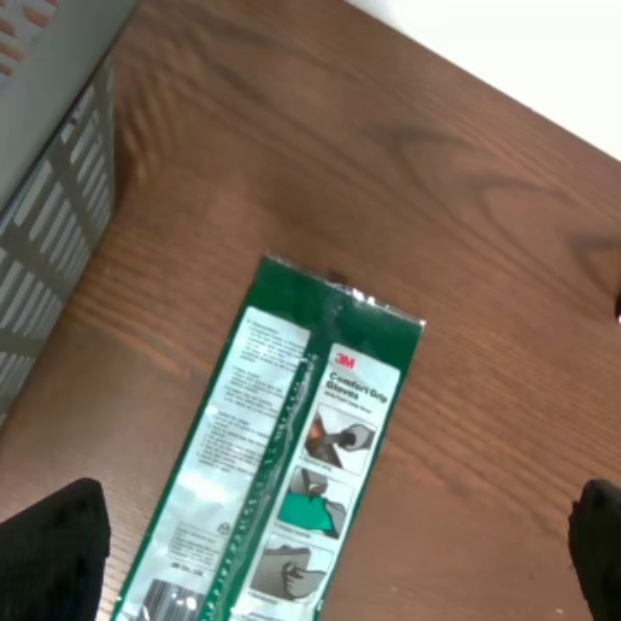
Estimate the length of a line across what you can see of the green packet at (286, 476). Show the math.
Actual size ≈ 13.6 cm
Edge pixels: (188, 436), (359, 506)
Size in pixels = √((359 - 188)² + (506 - 436)²) = 185 px
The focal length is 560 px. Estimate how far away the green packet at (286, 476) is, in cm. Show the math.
Distance = focal length × actual size / size in pixels = 560 × 13.6 / 185 = 41.2 cm
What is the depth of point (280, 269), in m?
0.441
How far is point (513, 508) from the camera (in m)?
0.460
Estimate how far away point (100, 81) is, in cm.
22.3
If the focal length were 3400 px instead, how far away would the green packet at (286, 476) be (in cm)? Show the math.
Distance = focal length × actual size / size in pixels = 3400 × 13.6 / 185 = 249.9 cm
